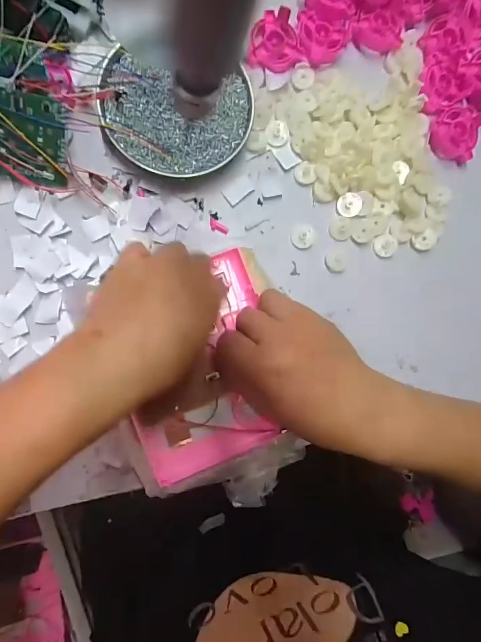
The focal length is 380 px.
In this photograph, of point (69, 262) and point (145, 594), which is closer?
point (69, 262)

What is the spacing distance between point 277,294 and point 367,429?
0.111 meters

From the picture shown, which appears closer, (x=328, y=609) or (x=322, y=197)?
(x=328, y=609)

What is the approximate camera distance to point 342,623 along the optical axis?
21.2 centimetres

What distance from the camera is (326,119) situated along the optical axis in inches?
14.76

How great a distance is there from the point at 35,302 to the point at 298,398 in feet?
0.813

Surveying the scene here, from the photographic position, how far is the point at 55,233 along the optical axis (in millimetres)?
338

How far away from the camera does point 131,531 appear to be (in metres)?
0.388

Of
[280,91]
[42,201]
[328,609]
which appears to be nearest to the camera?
[328,609]

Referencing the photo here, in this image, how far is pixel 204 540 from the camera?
39.1 centimetres

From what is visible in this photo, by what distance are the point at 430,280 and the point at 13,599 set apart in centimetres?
74.3

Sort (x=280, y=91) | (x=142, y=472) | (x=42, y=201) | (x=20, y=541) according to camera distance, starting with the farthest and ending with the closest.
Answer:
(x=20, y=541) > (x=280, y=91) > (x=42, y=201) > (x=142, y=472)

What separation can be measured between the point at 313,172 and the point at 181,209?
134 millimetres

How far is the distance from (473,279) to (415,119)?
0.174 metres

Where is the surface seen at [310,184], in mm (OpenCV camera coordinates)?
(68, -135, 377)

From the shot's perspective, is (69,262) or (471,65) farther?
(471,65)

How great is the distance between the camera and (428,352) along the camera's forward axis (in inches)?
15.40

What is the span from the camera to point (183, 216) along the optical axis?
1.172 feet

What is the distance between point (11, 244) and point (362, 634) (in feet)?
1.275

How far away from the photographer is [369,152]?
1.214ft

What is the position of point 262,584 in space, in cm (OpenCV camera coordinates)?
(1.5, 18.4, 26.0)

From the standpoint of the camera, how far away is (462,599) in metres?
0.245

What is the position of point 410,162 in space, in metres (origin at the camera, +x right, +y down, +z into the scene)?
(0.169, -0.157, 0.383)
